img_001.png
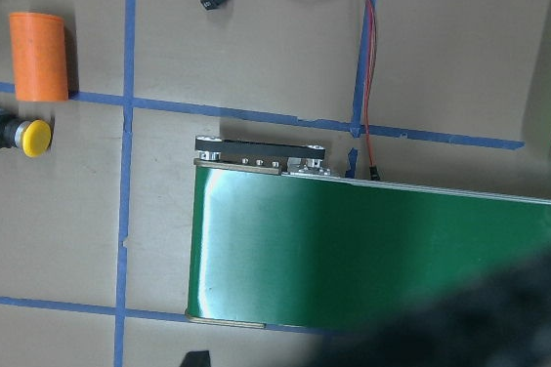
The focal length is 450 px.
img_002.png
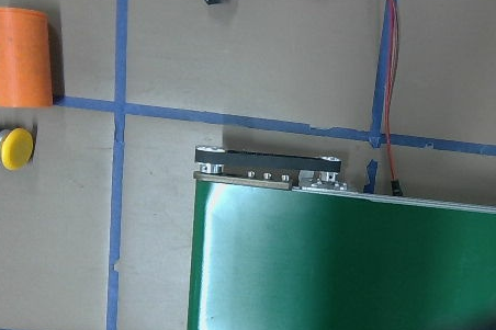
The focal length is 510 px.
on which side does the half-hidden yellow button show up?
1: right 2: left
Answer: 2
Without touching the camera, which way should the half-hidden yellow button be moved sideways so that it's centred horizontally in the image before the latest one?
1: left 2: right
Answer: 2
